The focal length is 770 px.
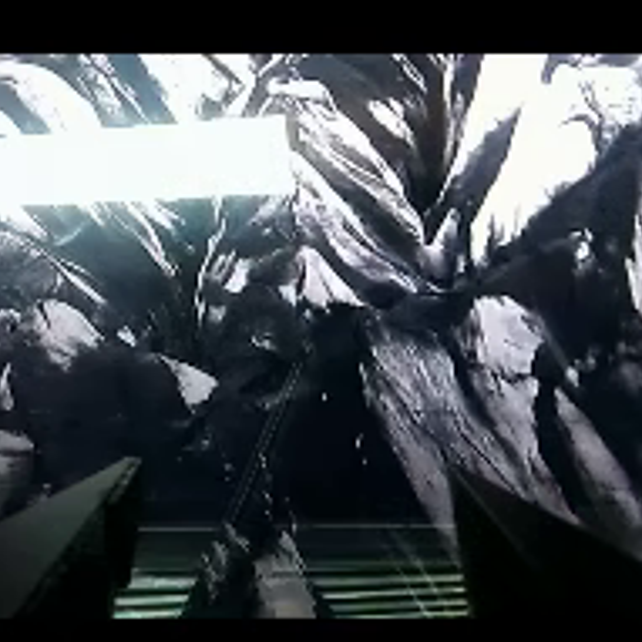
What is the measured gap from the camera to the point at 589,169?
0.869 feet

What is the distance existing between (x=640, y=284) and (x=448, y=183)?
0.07 metres

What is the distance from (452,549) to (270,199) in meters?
0.17

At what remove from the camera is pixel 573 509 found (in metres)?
0.32

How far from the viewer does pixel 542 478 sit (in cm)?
31.3

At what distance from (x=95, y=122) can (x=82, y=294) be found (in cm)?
7.0

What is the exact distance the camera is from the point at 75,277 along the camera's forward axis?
1.017 feet

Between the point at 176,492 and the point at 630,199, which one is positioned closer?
the point at 630,199

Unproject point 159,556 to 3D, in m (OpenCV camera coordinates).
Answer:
(-0.077, 0.113, 0.361)

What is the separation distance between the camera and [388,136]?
0.27m

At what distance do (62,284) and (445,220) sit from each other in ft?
0.51

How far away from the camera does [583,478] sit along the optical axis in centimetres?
31.0

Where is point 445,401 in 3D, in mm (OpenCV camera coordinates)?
(49, 32, 307)

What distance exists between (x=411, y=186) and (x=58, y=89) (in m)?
0.13

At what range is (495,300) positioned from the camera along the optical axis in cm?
28.8

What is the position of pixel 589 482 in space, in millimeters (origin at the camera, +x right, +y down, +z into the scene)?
(107, 64, 310)

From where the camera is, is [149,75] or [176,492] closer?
[149,75]

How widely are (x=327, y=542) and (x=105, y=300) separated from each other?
0.14 metres

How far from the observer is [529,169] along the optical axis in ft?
0.88

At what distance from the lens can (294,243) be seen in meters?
0.29
